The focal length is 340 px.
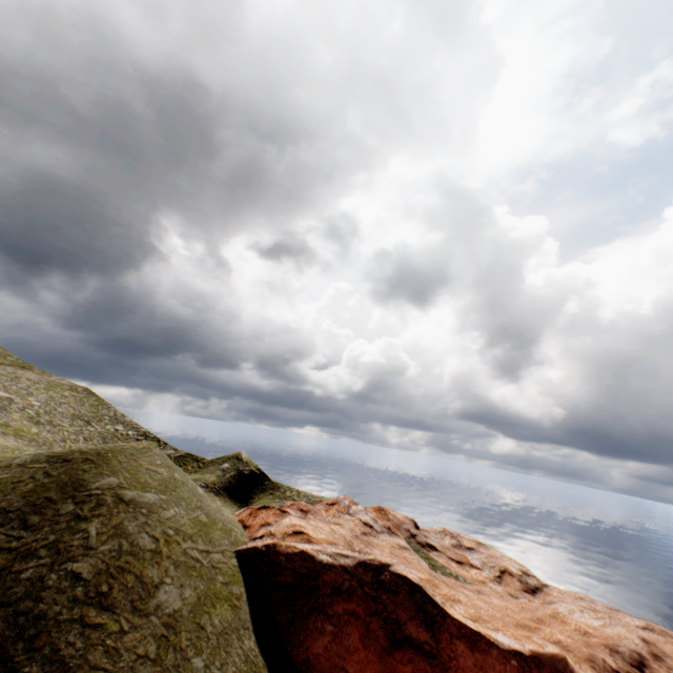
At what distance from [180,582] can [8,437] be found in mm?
26470

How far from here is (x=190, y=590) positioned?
16.2 m

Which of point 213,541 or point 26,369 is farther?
point 26,369

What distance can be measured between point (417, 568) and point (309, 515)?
958cm

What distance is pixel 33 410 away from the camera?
39.1 metres

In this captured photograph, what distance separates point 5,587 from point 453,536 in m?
41.1

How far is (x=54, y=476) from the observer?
58.9 feet

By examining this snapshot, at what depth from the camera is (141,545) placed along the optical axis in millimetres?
16359

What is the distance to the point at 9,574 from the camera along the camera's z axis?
13.4 meters

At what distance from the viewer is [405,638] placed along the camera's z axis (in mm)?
18547

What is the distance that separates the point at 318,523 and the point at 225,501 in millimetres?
13212

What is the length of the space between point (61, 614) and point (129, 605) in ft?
7.79

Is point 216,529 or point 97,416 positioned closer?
point 216,529

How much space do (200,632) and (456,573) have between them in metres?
27.4

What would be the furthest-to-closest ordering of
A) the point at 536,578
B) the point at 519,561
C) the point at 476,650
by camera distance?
the point at 519,561
the point at 536,578
the point at 476,650

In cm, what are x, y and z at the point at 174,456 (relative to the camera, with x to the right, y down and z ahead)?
(-2136, 1583, 4425)

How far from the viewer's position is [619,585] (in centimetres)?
7381

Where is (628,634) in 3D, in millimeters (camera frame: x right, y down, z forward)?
(24905, 25443, 28719)

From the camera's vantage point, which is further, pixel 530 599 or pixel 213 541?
pixel 530 599

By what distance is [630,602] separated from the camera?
65.8 metres

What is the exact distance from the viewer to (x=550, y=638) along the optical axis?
24562 mm

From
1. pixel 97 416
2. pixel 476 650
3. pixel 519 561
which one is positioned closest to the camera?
pixel 476 650

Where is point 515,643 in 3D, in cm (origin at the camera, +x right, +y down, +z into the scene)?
(1033, 1766, 1939)
